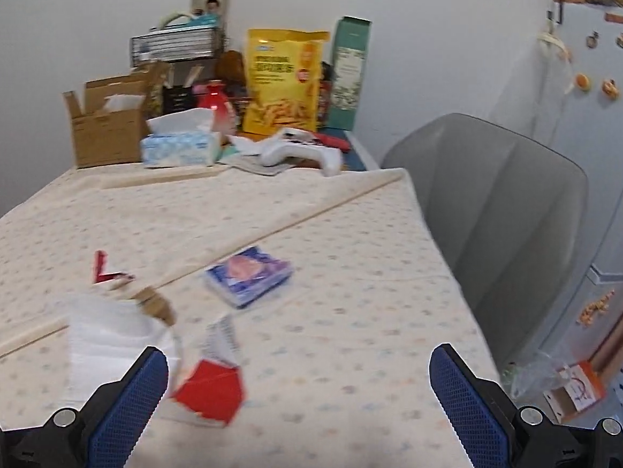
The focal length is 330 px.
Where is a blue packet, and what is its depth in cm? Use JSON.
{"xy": [249, 275], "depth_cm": 30.7}
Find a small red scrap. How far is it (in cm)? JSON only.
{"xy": [100, 267], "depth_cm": 30.6}
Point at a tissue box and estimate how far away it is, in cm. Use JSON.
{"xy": [179, 146], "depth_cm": 54.4}
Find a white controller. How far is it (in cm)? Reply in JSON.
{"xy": [328, 156], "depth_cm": 57.7}
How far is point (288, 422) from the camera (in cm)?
20.8
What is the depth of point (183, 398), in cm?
21.2
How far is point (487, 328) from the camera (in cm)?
53.8
